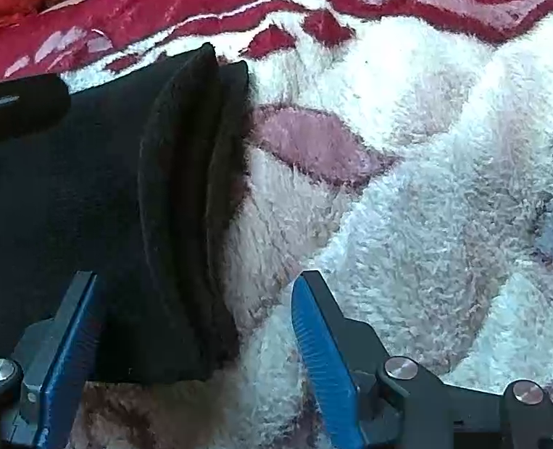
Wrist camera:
Relative to the camera, the spot at (360,148) sits at a depth of 5.9 in.
The distance from the camera to the spot at (122,184) is 5.4 in.
The scene depth at the spot at (290,42) is 6.9 in.
The estimated distance from the spot at (290,42) to the spot at (515,36) is 3.8 in.
